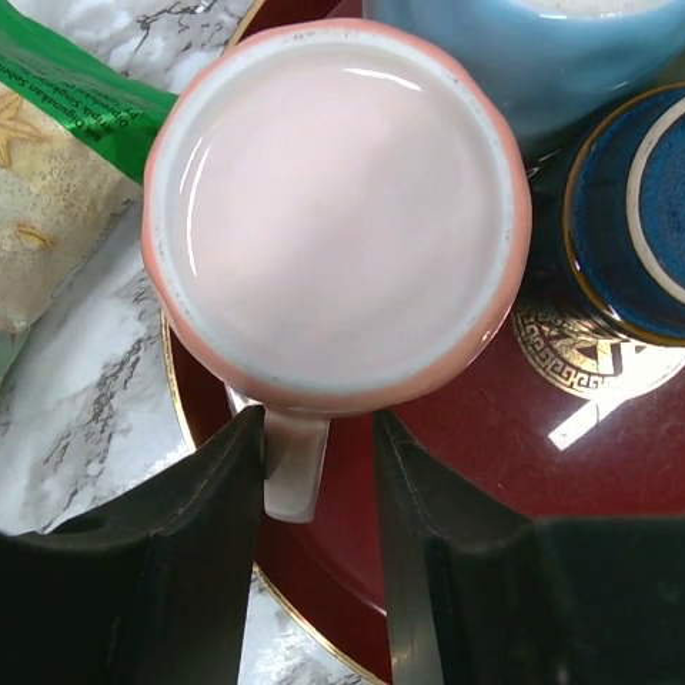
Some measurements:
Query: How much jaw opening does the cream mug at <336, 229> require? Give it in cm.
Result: 7.6
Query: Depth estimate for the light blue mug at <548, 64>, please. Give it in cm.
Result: 11.6
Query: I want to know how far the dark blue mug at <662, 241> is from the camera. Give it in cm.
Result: 11.7
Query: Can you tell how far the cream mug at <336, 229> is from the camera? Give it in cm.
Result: 10.9
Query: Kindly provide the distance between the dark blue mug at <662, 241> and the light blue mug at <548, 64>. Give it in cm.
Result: 4.4
